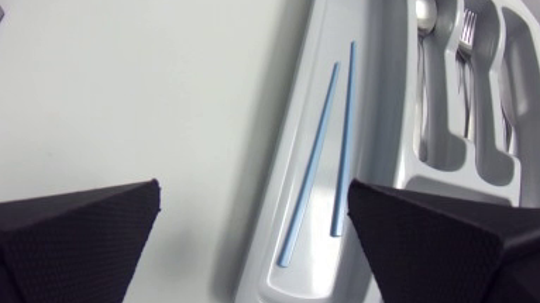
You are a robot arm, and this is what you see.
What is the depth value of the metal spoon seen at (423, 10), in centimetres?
29.1 centimetres
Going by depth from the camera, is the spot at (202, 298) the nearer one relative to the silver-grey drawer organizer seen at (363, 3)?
Yes
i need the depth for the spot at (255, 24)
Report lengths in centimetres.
27.7 centimetres
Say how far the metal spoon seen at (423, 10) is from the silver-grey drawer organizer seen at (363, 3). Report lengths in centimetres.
6.8 centimetres
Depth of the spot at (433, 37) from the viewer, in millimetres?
298 millimetres
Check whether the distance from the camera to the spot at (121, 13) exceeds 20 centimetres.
Yes
